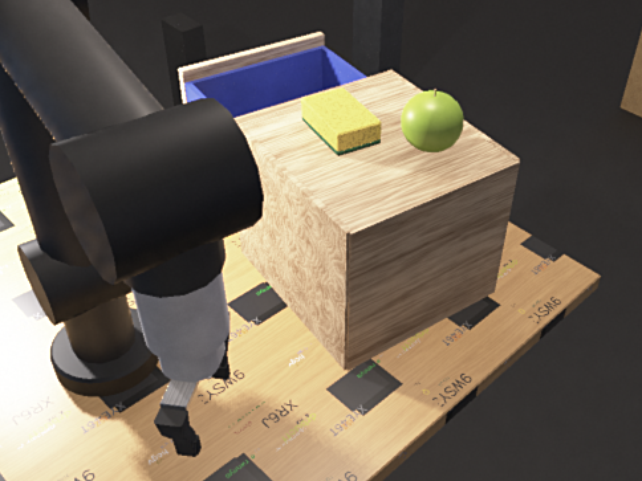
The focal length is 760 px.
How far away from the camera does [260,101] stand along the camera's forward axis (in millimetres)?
1261

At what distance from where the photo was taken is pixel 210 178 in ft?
1.691

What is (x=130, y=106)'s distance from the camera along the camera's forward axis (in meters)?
0.551

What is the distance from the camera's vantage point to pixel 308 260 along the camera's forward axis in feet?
3.222

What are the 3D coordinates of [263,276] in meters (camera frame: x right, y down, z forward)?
(-0.085, 0.054, 1.152)

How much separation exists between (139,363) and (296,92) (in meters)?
0.539

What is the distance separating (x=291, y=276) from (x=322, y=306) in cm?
8.1

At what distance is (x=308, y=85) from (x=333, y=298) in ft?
1.572

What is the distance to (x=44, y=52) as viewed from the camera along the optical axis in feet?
1.955

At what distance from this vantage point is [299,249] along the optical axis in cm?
99.5

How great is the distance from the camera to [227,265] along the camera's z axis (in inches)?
46.24

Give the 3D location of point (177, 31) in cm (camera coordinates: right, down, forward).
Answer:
(-50.0, -73.5, 272.1)

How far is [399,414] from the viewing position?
0.959 m

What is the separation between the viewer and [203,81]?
3.877ft

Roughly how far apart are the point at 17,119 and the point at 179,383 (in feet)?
1.021

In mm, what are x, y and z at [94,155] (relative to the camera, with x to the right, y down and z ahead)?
(-141, -53, 494)

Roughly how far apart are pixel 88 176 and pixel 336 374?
0.591 meters
